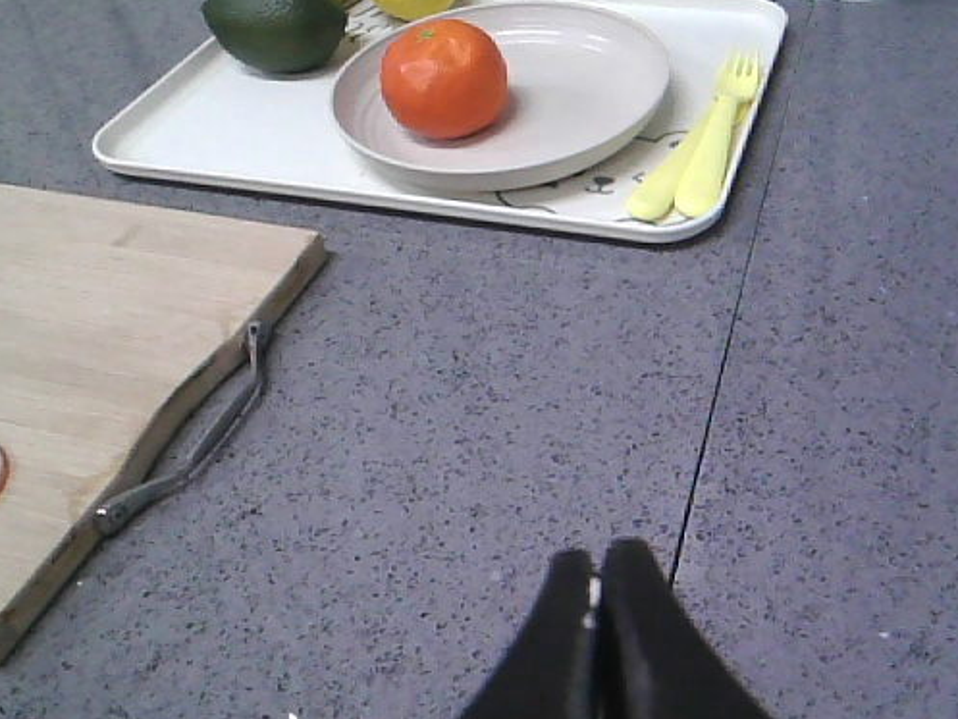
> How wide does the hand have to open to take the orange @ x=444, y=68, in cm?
About 6.8 centimeters
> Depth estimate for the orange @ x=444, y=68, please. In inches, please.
About 20.2 inches
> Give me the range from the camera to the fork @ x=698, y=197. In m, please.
About 0.487 meters
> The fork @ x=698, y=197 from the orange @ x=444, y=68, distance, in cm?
About 15.5 centimeters
